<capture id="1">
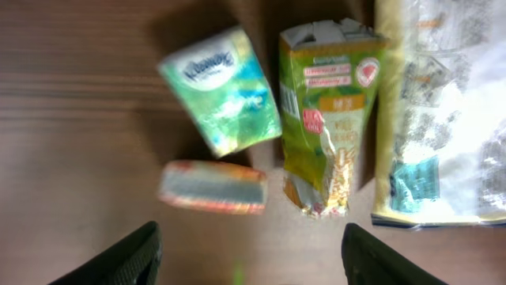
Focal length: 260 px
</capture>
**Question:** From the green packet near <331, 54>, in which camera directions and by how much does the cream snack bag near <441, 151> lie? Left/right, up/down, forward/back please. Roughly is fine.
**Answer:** Right 0.09 meters; down 0.05 meters; forward 0.04 meters

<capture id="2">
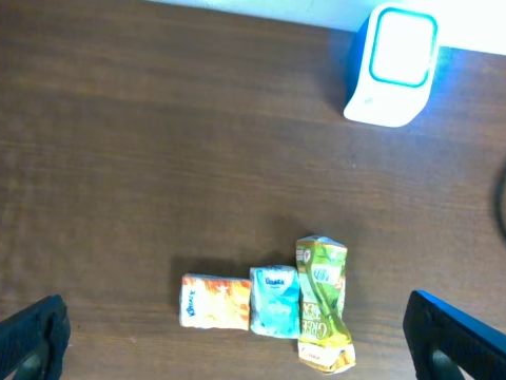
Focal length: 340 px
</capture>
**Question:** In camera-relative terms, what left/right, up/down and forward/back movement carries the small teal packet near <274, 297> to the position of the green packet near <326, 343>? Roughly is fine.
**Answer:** Right 0.05 meters; down 0.04 meters; back 0.02 meters

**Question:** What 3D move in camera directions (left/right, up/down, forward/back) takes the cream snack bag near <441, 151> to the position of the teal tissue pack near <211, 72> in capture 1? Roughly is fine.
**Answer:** Left 0.16 meters; up 0.05 meters; back 0.03 meters

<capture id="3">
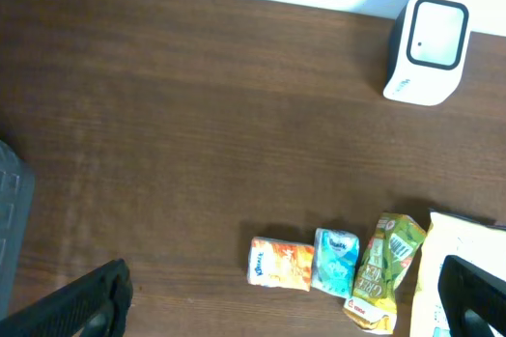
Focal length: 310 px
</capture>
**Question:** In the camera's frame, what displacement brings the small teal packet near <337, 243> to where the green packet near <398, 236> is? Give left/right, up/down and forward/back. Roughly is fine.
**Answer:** Right 0.07 meters; up 0.01 meters; back 0.02 meters

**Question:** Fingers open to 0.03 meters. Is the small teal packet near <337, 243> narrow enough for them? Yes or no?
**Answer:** No

